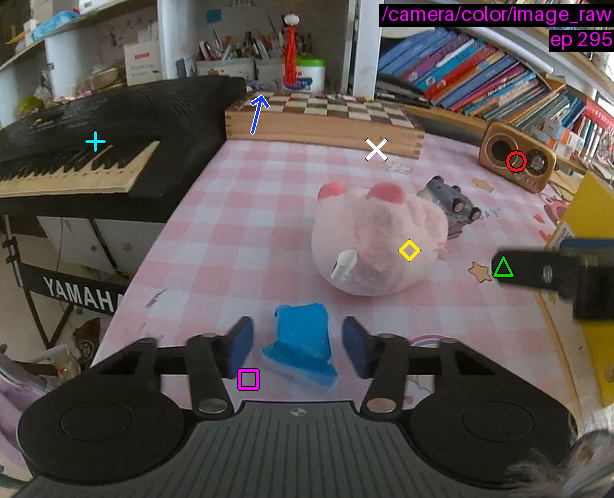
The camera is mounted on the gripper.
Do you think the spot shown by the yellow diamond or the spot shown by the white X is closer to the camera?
Closer: the spot shown by the yellow diamond
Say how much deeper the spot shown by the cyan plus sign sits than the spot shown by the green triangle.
About 0.239 meters further away.
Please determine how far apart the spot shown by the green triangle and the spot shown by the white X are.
They're about 0.301 meters apart.
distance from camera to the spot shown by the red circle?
The camera is 0.345 meters from the spot shown by the red circle.
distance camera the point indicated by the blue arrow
Somewhere near 0.412 meters.
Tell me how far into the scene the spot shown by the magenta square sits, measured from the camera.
Somewhere near 0.155 meters.
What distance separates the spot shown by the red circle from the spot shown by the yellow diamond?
Somewhere around 0.374 meters.
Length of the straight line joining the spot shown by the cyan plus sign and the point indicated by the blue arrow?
0.283 meters
